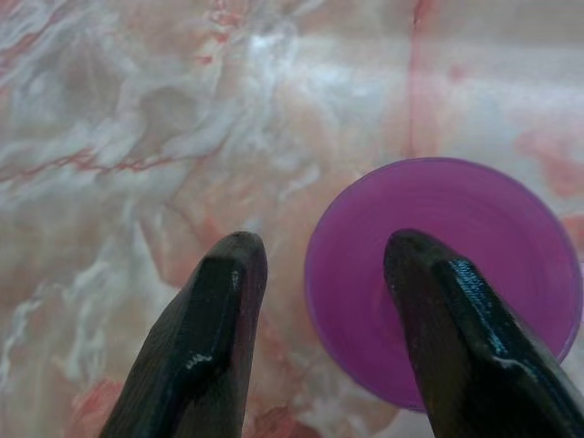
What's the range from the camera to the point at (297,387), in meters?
It's 0.18 m away.
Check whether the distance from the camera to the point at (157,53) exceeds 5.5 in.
yes
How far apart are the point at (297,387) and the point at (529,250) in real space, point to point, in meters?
Around 0.12 m.
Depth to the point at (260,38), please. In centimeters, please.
28 cm, roughly.
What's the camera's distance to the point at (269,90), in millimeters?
It's about 259 mm away.
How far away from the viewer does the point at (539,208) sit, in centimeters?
Roughly 12 cm.
